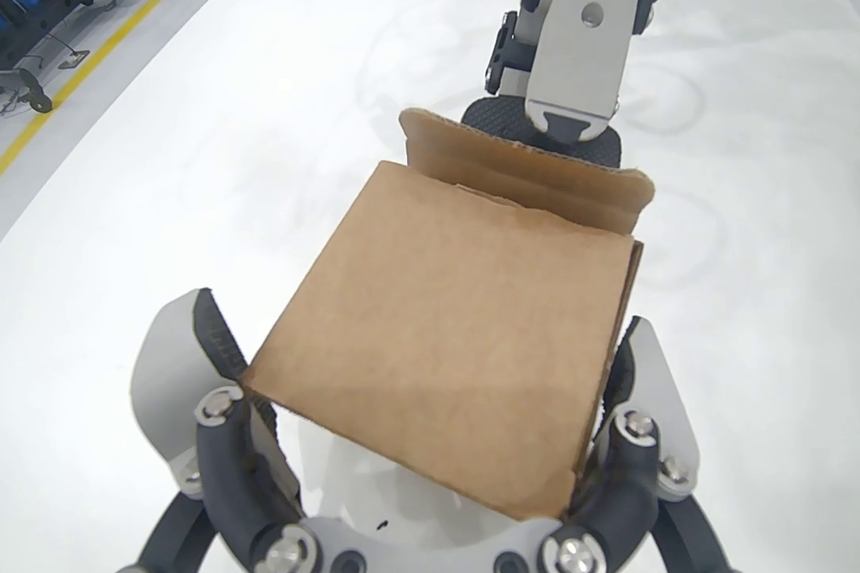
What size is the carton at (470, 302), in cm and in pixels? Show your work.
Physical size ≈ 8.4 cm
Endpoints: (396, 462), (542, 150)
Size in pixels = √((542 - 396)² + (462 - 150)²) = 344 px
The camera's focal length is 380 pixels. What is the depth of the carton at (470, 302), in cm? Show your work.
Depth = focal length × physical size / size in pixels = 380 × 8.4 / 344 = 9.3 cm
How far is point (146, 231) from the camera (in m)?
0.22
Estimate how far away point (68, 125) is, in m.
1.32
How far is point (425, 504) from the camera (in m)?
0.15
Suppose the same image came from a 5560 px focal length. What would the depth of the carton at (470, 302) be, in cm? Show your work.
Depth = focal length × physical size / size in pixels = 5560 × 8.4 / 344 = 135.8 cm
